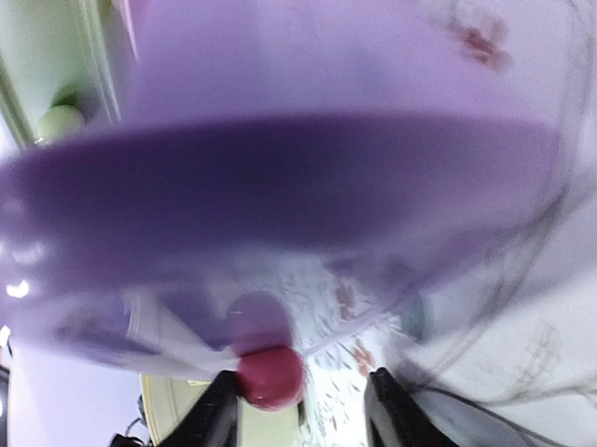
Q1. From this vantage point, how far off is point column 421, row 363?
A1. 7.0 cm.

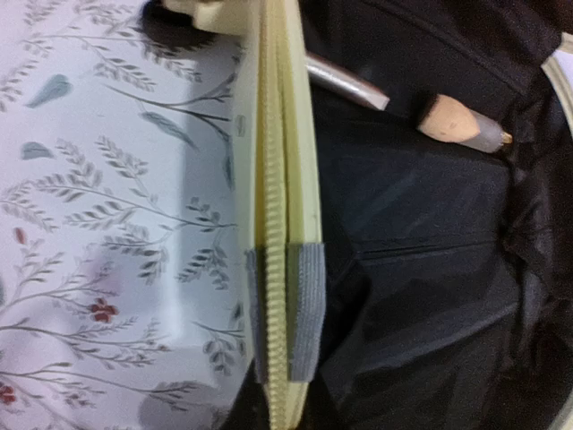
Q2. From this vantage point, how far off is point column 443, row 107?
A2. 21.4 cm.

